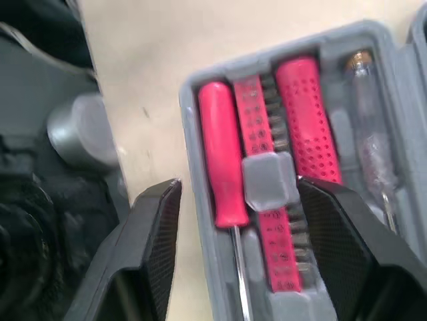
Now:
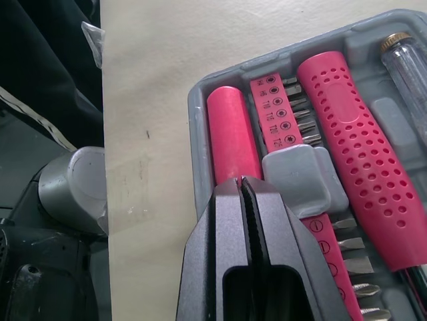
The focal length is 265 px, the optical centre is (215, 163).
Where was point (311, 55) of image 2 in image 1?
[288, 59]
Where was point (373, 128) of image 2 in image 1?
[325, 142]
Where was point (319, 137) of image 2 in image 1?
[287, 143]
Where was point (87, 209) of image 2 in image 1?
[99, 157]
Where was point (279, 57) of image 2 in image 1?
[259, 62]
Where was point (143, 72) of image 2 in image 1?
[130, 41]
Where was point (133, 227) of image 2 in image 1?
hidden
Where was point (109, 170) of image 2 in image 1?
[118, 146]
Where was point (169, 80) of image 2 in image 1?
[158, 55]
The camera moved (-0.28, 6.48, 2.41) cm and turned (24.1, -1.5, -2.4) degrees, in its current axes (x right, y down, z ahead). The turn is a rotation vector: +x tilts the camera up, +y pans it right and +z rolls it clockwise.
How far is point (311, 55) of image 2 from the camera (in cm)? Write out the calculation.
In image 1: (288, 59)
Lens distortion: small
With the camera's turn undone = (288, 59) rotated by (-24.1, 1.5, 2.4) degrees = (292, 178)
Parallax in y = 178 - 55 = 123 px
Pixels from centre = 178 - 163 = 15 px
Depth = (focal length × move down - pixels from centre × move ahead) / parallax = (265 × 6.48 - 15 × 2.41) / 123 = (1717.2 - 36.15) / 123 = 1681.05 / 123 = 13.7 cm
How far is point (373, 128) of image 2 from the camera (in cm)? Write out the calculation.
In image 1: (325, 142)
Lens distortion: small
With the camera's turn undone = (325, 142) rotated by (-24.1, 1.5, 2.4) degrees = (339, 263)
Parallax in y = 263 - 128 = 135 px
Pixels from centre = 263 - 163 = 100 px
Depth = (focal length × move down - pixels from centre × move ahead) / parallax = (265 × 6.48 - 100 × 2.41) / 135 = (1717.2 - 241) / 135 = 1476.2 / 135 = 10.9 cm
